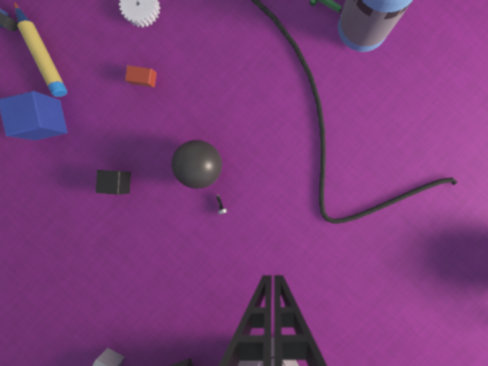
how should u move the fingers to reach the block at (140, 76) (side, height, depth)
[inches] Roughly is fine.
6 inches to the left, then 1 inch up, then 11 inches forward
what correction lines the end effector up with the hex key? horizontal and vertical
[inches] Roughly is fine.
3 inches to the right, then 4 inches up
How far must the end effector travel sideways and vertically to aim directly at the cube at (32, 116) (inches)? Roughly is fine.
11 inches to the left, then 0 inches up
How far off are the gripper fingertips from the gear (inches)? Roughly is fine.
15 inches
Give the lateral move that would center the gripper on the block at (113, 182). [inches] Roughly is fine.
7 inches to the left
